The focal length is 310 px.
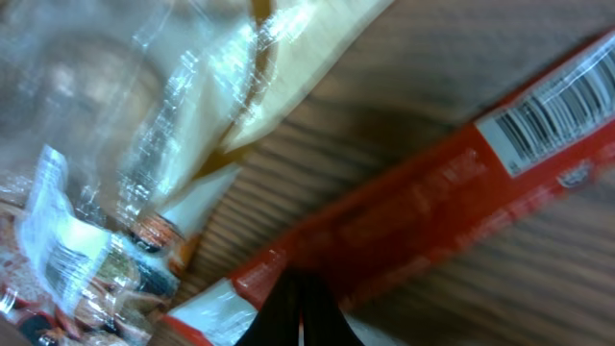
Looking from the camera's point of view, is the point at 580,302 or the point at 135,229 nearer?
the point at 580,302

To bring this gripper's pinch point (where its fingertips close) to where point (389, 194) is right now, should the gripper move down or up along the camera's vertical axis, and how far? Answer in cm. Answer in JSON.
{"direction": "up", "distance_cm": 2.8}

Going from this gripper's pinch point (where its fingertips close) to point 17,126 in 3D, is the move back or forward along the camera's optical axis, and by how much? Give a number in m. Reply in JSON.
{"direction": "forward", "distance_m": 0.018}

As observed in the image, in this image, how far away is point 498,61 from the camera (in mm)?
83

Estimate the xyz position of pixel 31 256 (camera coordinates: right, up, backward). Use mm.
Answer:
(-100, -31, -112)

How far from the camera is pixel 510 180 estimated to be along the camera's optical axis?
80mm

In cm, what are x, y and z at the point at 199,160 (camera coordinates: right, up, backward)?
(-3.4, 0.4, -10.2)

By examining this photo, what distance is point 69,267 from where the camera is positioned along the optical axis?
10.2 centimetres

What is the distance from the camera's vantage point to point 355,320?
99 mm

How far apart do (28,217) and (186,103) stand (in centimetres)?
7.9

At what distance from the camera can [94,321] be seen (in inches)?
4.16

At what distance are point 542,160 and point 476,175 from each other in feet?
0.051

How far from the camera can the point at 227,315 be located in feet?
0.350

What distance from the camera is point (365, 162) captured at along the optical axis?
9.6 cm

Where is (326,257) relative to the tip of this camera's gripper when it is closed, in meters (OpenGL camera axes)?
(0.007, 0.008, -0.002)

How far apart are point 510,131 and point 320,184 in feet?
0.179

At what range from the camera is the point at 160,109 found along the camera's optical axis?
97mm

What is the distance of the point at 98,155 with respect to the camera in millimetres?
103

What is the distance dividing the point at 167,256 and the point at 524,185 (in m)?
0.108

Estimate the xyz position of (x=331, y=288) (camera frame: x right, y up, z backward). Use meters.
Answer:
(0.008, -0.036, -0.097)

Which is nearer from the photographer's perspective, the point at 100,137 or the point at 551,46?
the point at 551,46

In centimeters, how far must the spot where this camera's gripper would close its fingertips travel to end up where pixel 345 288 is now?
1.3

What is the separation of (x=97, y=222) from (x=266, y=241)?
2.19 inches

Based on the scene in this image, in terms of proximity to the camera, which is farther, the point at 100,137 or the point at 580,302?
the point at 100,137

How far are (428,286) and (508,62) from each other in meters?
0.066
